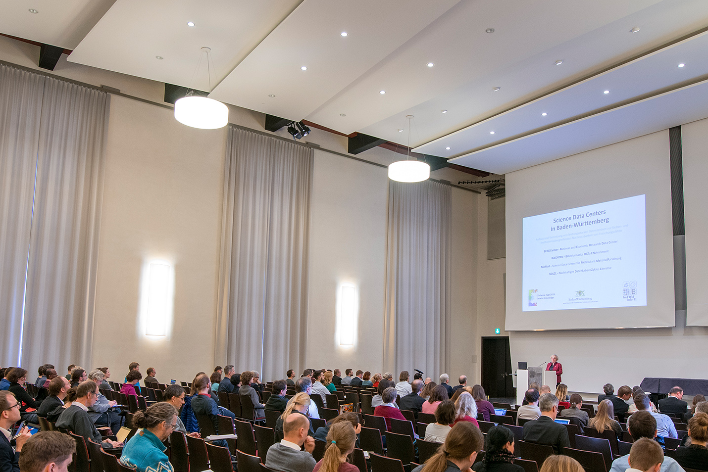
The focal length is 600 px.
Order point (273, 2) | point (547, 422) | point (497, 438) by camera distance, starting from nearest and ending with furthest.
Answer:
point (497, 438)
point (547, 422)
point (273, 2)

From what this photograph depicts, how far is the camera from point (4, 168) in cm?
1134

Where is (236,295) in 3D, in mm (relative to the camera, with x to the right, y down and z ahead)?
(-2733, 1415, 13833)

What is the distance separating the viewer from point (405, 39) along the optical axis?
389 inches

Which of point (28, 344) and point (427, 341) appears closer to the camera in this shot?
point (28, 344)

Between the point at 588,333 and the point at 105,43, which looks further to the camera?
the point at 588,333

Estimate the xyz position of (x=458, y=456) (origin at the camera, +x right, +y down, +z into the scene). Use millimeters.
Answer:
(522, 1109, 2910)

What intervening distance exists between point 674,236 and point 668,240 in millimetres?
147

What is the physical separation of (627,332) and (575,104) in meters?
5.42

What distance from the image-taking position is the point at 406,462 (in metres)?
5.71

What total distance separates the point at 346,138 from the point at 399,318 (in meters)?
5.27

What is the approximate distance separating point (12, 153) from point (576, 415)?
10.9 m

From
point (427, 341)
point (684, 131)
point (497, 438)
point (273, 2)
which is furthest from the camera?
point (427, 341)

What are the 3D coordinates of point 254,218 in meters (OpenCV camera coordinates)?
(-2.41, -0.39, 14.49)

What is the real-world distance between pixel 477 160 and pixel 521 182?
5.09 feet

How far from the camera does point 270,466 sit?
3995 mm

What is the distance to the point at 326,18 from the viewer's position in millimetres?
9361

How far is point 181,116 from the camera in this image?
32.6ft

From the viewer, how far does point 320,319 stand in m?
15.3

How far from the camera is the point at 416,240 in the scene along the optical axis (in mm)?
17757

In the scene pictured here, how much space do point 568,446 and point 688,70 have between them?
8578 millimetres

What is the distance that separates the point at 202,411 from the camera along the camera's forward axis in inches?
263

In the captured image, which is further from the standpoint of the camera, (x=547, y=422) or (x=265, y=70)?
(x=265, y=70)
